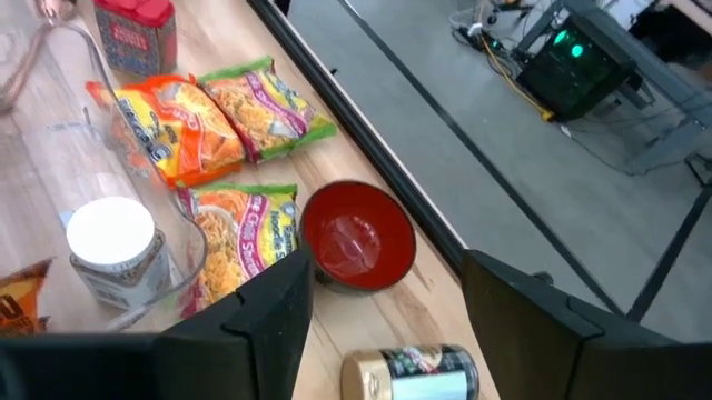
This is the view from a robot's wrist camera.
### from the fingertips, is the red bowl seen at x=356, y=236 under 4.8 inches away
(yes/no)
No

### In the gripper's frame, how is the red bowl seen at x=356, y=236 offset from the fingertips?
0.4 inches left, 4.2 inches down, 9.4 inches forward

